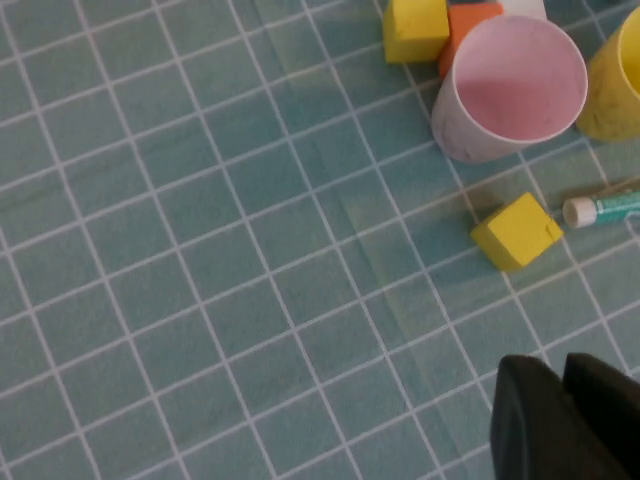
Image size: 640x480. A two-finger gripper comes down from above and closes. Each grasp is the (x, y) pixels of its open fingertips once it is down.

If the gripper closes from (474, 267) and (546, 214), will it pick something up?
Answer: Yes

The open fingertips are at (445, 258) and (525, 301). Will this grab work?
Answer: No

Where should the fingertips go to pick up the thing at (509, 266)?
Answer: [[466, 219], [544, 263]]

